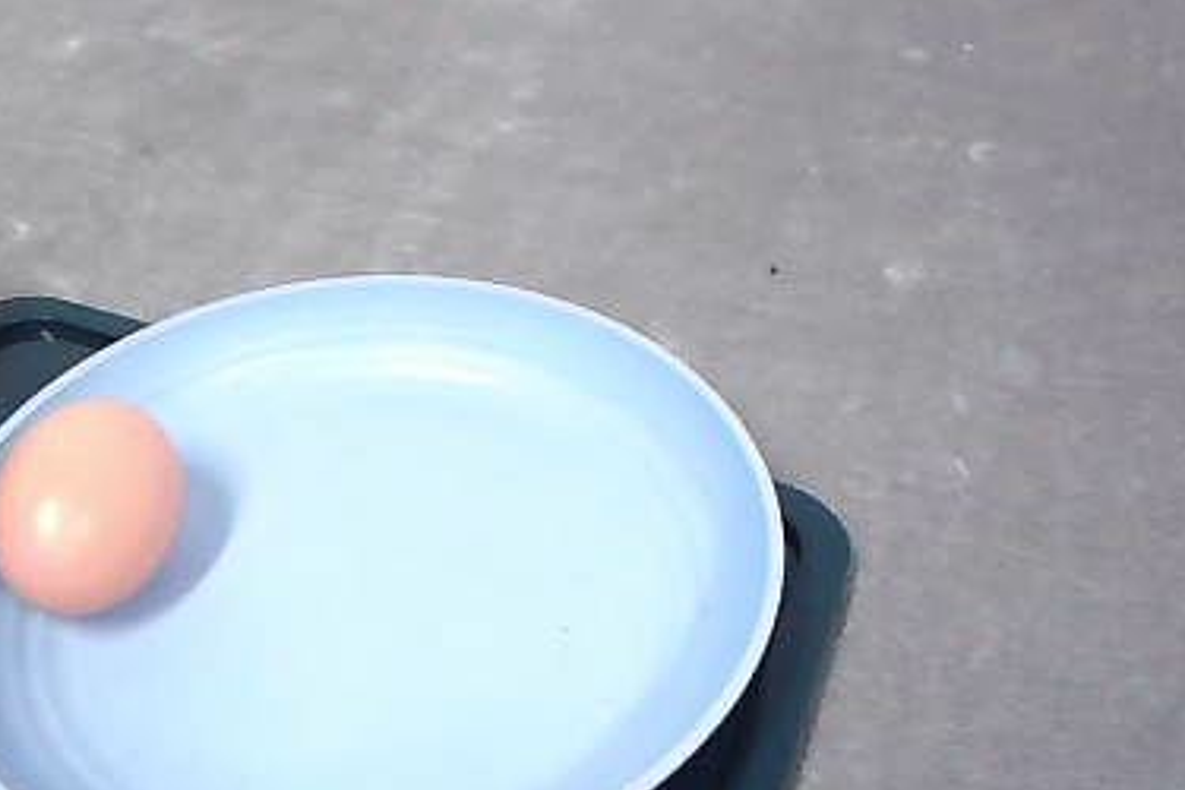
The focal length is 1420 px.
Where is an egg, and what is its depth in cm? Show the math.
Location: (86, 485)
Edges: (85, 402), (85, 614)
Size in pixels = 614 - 402 = 212 px
Physical size: about 5.2 cm
Depth = focal length * physical size / size in pixels = 1420 * 5.2 / 212 = 34.8 cm
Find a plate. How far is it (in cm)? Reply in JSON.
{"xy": [459, 601], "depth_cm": 34.8}
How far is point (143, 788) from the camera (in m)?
0.312
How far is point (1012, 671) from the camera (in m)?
0.343
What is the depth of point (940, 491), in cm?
38.7
